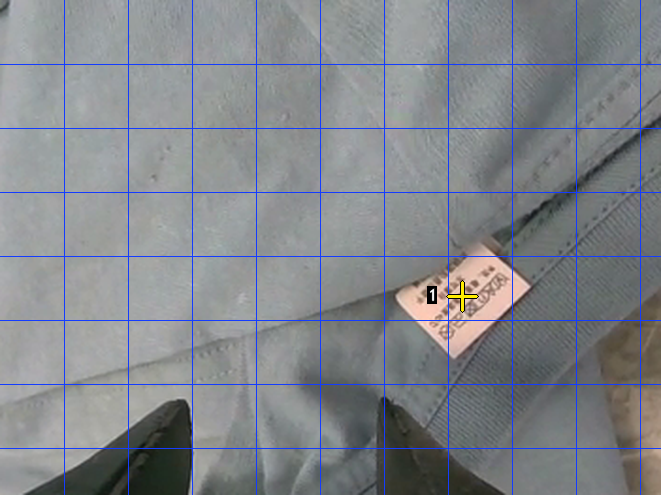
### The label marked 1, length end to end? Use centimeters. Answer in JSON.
{"estimate_cm": 2.6}

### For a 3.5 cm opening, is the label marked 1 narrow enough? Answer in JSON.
{"estimate": true}

